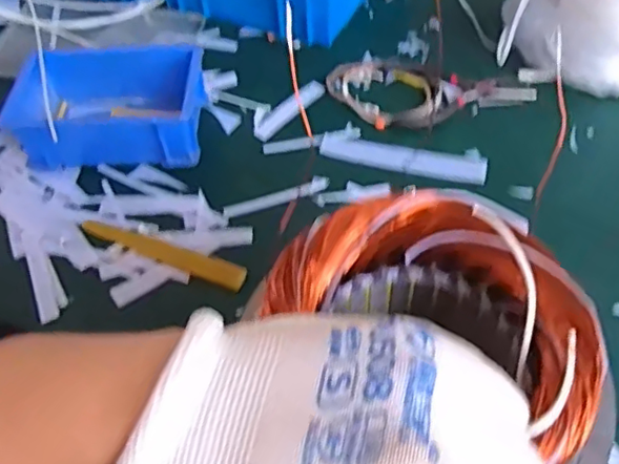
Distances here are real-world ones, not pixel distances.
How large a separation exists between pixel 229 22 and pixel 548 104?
30.7 centimetres

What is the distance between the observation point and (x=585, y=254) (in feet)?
1.444

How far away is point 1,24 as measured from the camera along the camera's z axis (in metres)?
0.610

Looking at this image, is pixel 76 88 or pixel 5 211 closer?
pixel 5 211

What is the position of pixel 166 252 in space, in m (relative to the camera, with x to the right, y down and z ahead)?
(-0.102, 0.014, 0.449)

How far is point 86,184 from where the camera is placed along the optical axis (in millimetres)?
498

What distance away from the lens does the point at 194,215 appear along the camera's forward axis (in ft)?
1.541

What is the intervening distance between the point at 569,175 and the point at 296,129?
8.52 inches

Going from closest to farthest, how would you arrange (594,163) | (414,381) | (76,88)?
(414,381) → (594,163) → (76,88)

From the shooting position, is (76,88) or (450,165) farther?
(76,88)

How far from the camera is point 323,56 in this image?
0.585m

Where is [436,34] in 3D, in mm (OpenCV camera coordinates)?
(122, -192, 605)

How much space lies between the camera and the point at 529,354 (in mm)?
238

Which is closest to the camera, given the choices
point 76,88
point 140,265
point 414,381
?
point 414,381

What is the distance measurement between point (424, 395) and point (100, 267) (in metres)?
0.326

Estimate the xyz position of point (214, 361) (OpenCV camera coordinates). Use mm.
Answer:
(-29, 39, 193)

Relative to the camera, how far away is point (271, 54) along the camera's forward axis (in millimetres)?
592

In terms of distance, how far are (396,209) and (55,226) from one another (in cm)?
29.9

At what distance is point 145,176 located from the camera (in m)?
0.490

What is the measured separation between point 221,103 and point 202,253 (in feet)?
0.536

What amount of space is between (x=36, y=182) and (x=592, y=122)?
453 mm

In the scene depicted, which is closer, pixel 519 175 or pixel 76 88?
pixel 519 175

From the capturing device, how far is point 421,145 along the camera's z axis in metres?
0.518
